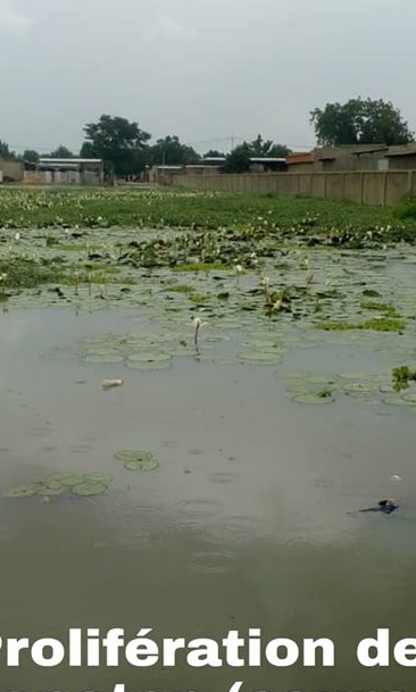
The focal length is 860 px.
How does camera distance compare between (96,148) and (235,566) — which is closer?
(235,566)

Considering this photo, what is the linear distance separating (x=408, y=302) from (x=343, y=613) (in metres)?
5.10

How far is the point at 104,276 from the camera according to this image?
8.42 metres

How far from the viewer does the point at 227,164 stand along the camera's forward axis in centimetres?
7005

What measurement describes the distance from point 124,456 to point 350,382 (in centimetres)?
155

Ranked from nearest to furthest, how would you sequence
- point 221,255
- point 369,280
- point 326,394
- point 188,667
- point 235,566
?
point 188,667 → point 235,566 → point 326,394 → point 369,280 → point 221,255

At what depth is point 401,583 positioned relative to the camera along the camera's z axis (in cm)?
235

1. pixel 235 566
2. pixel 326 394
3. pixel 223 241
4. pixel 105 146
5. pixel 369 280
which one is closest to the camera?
pixel 235 566

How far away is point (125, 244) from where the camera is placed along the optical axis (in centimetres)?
1195

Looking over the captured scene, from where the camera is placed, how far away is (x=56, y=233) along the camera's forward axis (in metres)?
14.2

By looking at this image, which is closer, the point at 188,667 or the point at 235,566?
the point at 188,667

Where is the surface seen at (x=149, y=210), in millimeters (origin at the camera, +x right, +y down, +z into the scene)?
(-1401, -3235, 20732)

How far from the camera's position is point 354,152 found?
48.4 metres

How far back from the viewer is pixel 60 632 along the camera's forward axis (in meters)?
2.10

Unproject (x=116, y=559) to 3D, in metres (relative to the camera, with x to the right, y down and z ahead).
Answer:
(-0.26, 0.62, 2.47)

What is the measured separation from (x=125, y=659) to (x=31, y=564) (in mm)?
530

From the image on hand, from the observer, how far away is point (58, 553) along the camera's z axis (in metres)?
2.49

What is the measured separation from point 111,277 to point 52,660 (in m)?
6.59

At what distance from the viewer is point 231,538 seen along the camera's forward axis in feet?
8.60

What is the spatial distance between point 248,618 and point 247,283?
6.09 meters

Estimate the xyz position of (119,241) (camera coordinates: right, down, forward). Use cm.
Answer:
(-129, -153, 1269)

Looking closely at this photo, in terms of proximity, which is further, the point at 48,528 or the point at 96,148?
the point at 96,148

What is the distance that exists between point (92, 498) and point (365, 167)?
1725 inches
